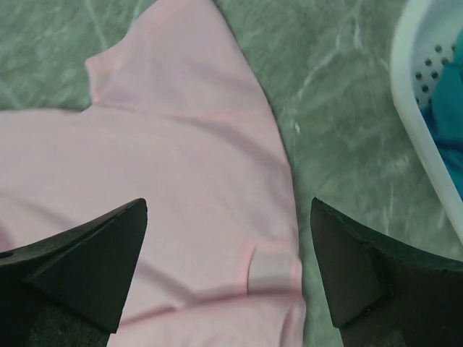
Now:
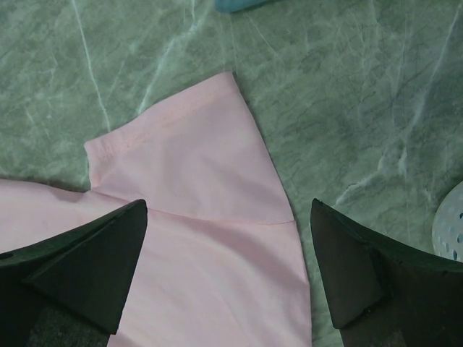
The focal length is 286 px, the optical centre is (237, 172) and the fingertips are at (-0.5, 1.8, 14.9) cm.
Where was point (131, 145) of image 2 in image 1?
[124, 58]
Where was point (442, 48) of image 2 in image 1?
out of view
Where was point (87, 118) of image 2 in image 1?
[87, 45]
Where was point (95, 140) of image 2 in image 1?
[94, 57]
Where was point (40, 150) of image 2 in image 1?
[50, 81]
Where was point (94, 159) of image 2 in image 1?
[94, 75]
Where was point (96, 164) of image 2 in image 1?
[96, 79]
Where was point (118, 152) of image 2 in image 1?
[114, 67]
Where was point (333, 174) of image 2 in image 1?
[298, 58]
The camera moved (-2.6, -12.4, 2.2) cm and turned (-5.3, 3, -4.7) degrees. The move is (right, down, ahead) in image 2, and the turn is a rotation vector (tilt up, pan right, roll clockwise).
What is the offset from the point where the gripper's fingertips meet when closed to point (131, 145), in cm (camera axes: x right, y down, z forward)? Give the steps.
Same point in image 1: (124, 58)
Lens distortion: small
Without the rotation = (124, 58) rotated by (5.3, -3, 4.7) degrees = (112, 13)
Parallax in y = 13 − 145 = -132 px
Pixels from centre = 13 − 172 = -159 px
Depth = (focal length × move down − pixels from centre × move ahead) ÷ parallax = (286 × (-12.4) − (-159) × 2.2) ÷ (-132) = (-3546.4 − (-349.8)) ÷ (-132) = -3196.6 ÷ (-132) = 24.2 cm
Right of the camera = (x − centre x) × depth ÷ focal length = (131 − 237) × 24.2 ÷ 286 = -9.0 cm
Down from the camera = (y − centre y) × depth ÷ focal length = (145 − 172) × 24.2 ÷ 286 = -2.3 cm
From the fingertips = (right, down, depth) − fingertips = (-9.0, -2.3, 24.2) − (-0.5, 1.8, 14.9) = (-8.5, -4.1, 9.3) cm
Would the fingertips close on that exact spot? no
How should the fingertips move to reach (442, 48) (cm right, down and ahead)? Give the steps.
Same point in image 1: out of view, so can't triangulate
Estimated depth ≈ 19.5 cm
Right of the camera ≈ 14.2 cm
Down from the camera ≈ -8.6 cm
From the fingertips = (right, down, depth) − fingertips = (14.2, -8.6, 19.5) − (-0.5, 1.8, 14.9) = (14.7, -10.4, 4.6) cm
Would the fingertips close on that exact spot? no
